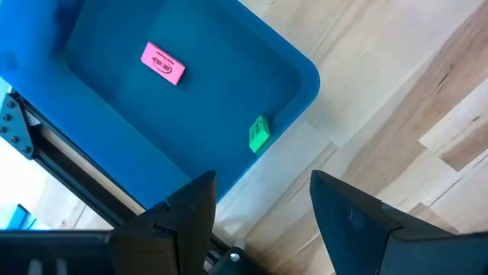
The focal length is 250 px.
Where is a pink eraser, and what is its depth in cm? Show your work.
Pixel: (162, 63)
Edge pixels: (156, 72), (168, 54)
Span in the image = √((168 - 156)² + (72 - 54)²) = 22 px
Physical span ≈ 2.2 cm
Depth = focal length × physical span / span in the image = 250 × 2.2 / 22 = 25.0 cm
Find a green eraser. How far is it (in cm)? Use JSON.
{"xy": [259, 134], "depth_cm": 20.8}
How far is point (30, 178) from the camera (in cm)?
35.1
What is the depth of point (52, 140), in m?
0.326
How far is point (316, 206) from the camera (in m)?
0.100
